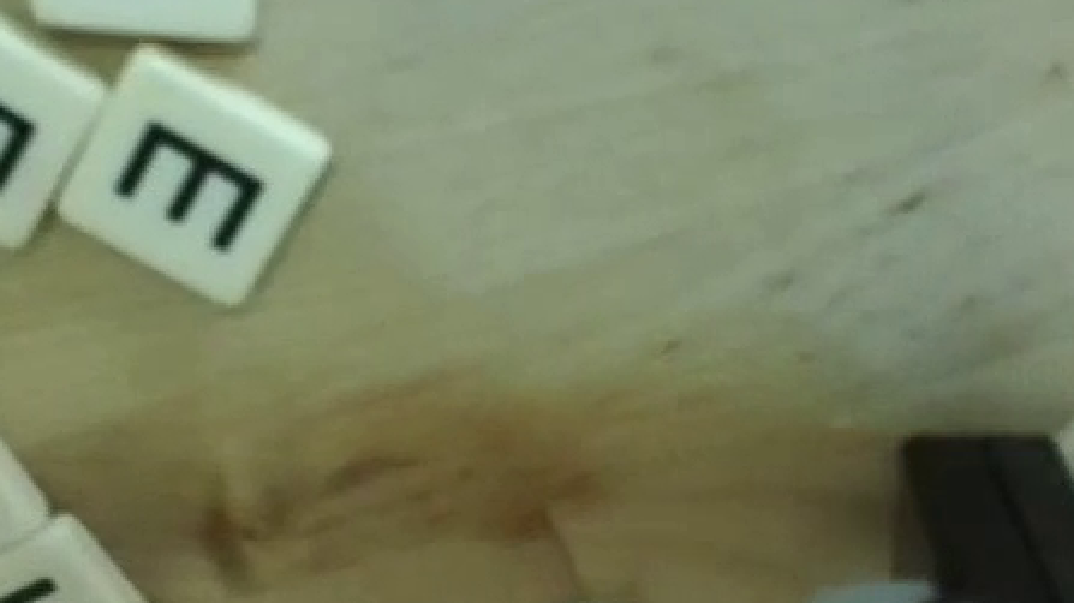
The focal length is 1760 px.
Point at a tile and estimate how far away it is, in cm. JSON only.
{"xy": [195, 174], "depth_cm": 15.5}
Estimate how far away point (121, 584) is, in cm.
17.8
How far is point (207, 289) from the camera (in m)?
0.161
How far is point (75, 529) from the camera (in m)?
0.175
